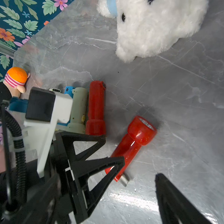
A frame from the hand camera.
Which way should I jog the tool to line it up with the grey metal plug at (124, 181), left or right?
Right.
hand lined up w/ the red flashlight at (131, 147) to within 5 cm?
No.
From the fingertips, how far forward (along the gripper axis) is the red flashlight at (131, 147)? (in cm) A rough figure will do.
11 cm.
